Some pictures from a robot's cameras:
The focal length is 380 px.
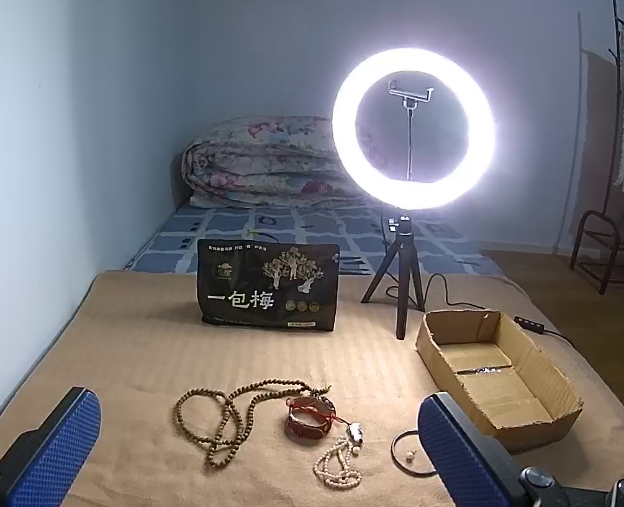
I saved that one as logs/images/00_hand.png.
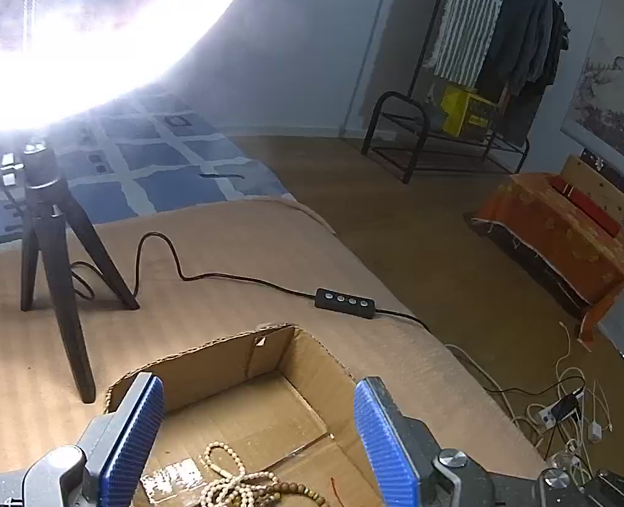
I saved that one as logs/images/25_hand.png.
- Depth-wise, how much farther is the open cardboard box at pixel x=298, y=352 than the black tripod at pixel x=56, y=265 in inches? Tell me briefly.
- It's 3.3 inches deeper.
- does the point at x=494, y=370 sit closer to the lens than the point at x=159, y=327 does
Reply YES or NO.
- NO.
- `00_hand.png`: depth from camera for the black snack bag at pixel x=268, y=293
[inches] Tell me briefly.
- It's 24.6 inches away.
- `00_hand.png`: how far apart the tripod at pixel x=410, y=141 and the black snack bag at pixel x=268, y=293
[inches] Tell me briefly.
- About 13.4 inches, straight-line.
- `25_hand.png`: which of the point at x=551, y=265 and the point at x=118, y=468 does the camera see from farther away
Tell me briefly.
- I'd go with the point at x=551, y=265.
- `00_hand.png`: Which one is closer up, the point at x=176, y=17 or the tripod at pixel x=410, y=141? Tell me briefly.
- The tripod at pixel x=410, y=141 is closer to the camera.
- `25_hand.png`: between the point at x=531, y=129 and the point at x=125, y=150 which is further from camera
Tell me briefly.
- The point at x=531, y=129, by depth.
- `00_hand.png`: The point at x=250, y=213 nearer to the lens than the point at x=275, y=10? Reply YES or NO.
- YES.
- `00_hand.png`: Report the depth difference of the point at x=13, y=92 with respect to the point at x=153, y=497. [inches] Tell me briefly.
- by 3.6 inches
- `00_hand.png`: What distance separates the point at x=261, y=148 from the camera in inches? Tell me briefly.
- Estimated at 51.0 inches.
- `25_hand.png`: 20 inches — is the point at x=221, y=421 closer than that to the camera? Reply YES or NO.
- YES.
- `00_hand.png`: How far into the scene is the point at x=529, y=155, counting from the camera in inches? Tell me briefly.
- 74.2 inches or so.
